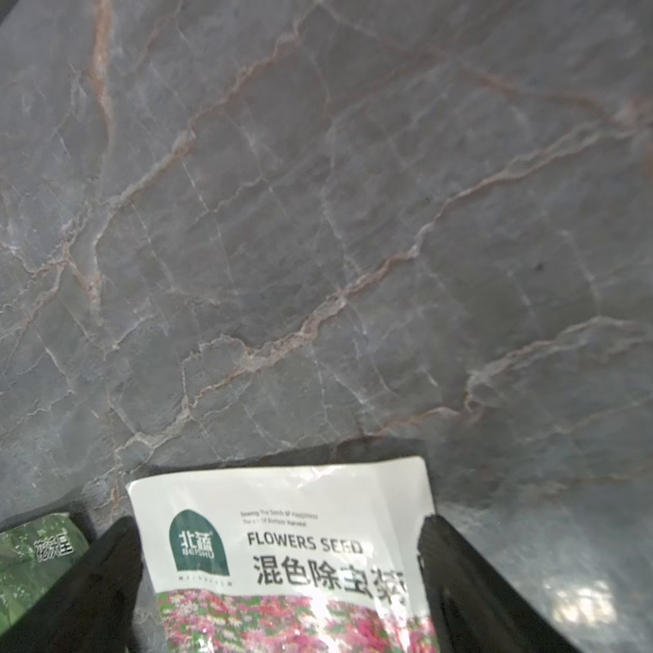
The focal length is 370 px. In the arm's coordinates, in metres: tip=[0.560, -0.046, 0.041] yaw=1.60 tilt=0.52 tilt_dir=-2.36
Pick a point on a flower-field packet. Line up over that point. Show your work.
Flower-field packet: at (280, 552)
Where the gripper would land: (311, 489)
Error right in the image ≈ -0.011 m
Error up in the image ≈ -0.022 m
Image right, in the arm's axes = (cos(yaw), sin(yaw)) = (cos(1.60), sin(1.60)) = (-0.029, 1.000)
Image up, in the arm's axes = (-sin(yaw), cos(yaw)) = (-1.000, -0.029)
Move = error right × image right + error up × image up = -0.011 × (-0.029, 1.000) + (-0.022) × (-1.000, -0.029) = (0.022, -0.010) m
Goal = tip + move = (0.560, -0.046) + (0.022, -0.010) = (0.582, -0.056) m
Distance to move = √(0.022² + (-0.010)²) = 0.024 m
Lined up already (within 0.02 m)? 0.024 ≥ 0.02, so no
